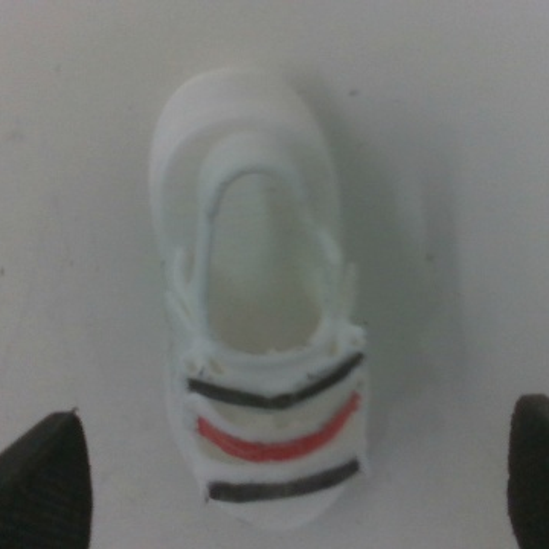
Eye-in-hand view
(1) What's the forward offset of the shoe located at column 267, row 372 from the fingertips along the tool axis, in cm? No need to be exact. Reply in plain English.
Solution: For the fingertips to be even with the shoe located at column 267, row 372, the arm must advance 5 centimeters.
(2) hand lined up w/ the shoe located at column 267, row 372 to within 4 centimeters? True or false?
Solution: true
